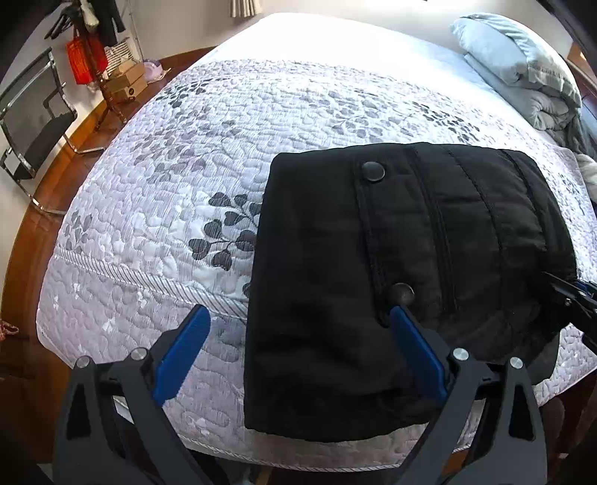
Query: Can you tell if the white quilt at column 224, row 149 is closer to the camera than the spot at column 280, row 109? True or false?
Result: True
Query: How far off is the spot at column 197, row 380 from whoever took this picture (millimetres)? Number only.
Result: 166
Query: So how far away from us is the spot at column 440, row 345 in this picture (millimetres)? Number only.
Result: 72
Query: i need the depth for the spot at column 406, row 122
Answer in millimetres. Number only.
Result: 342
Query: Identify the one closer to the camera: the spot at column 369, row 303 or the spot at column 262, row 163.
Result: spot at column 369, row 303
